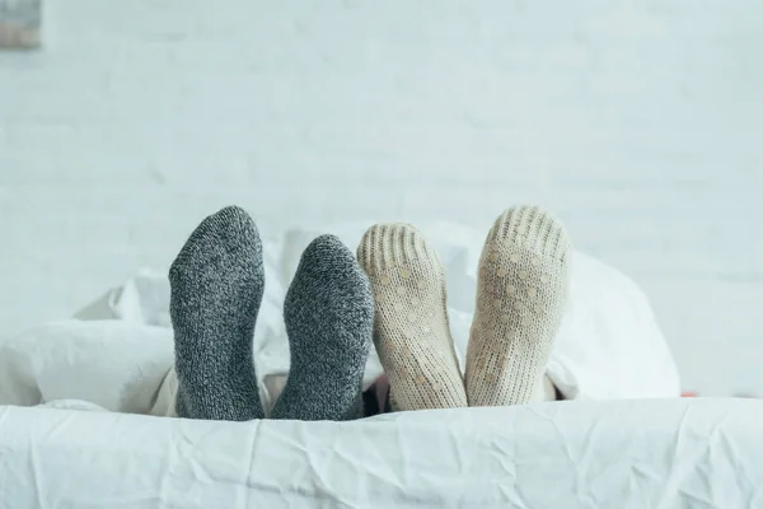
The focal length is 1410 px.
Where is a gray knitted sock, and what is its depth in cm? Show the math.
Position in the image: (218, 318)
Edge pixels: (215, 418), (223, 209)
Apparent size = sqrt((223 - 215)^2 + (418 - 209)^2) = 209 px
True size ≈ 22.4 cm
Distance = focal length * true size / apparent size = 1410 * 22.4 / 209 = 151.1 cm
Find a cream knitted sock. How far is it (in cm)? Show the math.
Position in the image: (516, 308)
Edge pixels: (499, 405), (534, 209)
Apparent size = sqrt((534 - 499)^2 + (405 - 209)^2) = 199 px
True size ≈ 23.1 cm
Distance = focal length * true size / apparent size = 1410 * 23.1 / 199 = 163.7 cm
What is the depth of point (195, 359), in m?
1.495
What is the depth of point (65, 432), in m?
1.319
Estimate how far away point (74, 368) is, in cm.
168.6
